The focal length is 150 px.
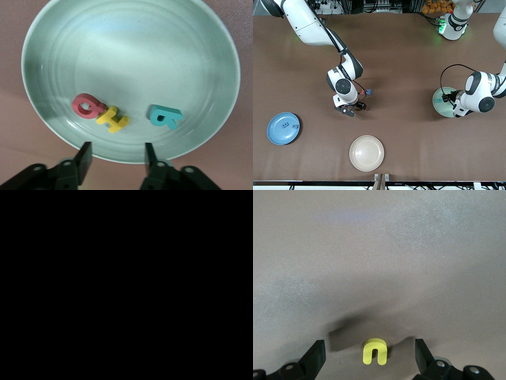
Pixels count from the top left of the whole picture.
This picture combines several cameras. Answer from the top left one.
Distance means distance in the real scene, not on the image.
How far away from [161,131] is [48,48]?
157mm

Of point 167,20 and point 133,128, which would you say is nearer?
point 167,20

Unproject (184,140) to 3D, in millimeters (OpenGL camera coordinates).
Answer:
(68, -52, -183)

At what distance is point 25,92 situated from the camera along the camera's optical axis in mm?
187

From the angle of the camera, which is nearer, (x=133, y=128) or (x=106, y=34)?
(x=106, y=34)

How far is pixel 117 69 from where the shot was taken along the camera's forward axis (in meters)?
0.155

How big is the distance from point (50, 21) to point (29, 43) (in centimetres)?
2.6

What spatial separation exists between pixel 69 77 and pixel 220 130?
196 mm

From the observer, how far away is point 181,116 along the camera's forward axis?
171 millimetres

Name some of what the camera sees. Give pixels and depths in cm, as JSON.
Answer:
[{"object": "teal letter", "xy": [165, 116], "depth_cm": 17.2}, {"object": "red letter", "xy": [85, 106], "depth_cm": 18.4}, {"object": "pale green plate", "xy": [130, 43], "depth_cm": 13.9}]

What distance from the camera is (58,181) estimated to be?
3.44 inches

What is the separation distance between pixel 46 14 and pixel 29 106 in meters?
0.135

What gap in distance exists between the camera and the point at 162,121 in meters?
0.176

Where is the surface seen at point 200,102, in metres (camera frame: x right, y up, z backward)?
(0.078, -0.006, -0.164)

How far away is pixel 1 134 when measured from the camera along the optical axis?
0.239 metres

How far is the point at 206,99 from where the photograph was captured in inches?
6.27

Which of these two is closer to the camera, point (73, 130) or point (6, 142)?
point (73, 130)

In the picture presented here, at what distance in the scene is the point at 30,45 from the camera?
12.6 cm
